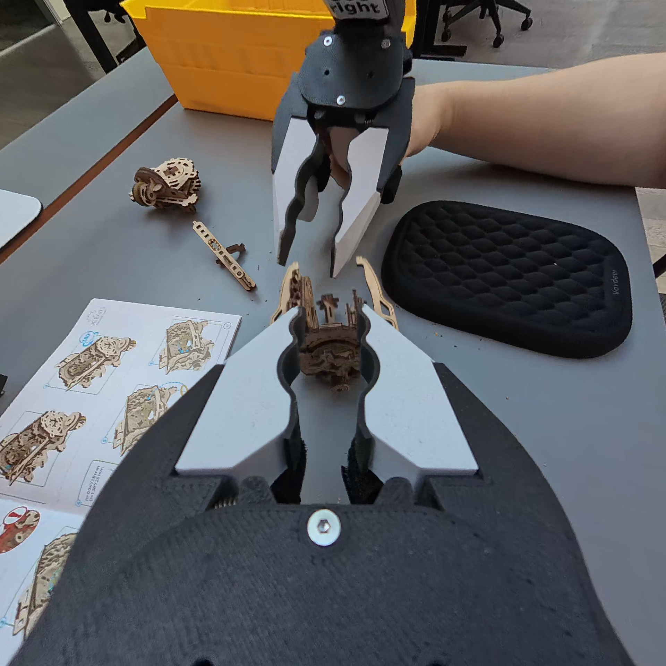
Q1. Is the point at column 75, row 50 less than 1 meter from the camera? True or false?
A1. False.

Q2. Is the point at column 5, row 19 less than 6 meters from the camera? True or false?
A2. True.

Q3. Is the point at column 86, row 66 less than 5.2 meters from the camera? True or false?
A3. True.

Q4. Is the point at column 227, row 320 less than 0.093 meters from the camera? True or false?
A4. False.

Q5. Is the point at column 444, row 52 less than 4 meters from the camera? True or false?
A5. True.

